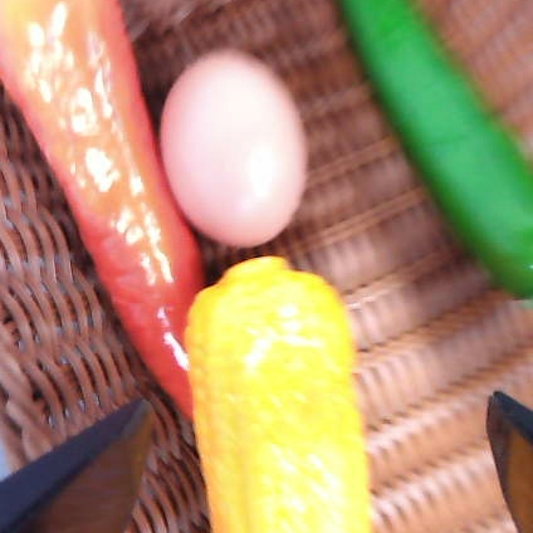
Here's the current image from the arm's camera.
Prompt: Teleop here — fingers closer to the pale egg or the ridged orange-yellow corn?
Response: ridged orange-yellow corn

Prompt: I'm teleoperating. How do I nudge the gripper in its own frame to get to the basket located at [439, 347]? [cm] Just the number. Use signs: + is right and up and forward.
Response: [4.0, -2.2, 7.0]

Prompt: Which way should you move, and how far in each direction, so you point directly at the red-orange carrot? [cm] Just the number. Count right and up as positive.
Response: [-6.4, 3.7]

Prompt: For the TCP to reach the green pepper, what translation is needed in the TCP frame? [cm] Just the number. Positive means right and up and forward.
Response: [4.2, 4.2, 7.2]

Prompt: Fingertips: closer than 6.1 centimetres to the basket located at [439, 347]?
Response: no

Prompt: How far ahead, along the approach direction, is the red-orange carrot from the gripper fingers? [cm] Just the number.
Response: 5.7

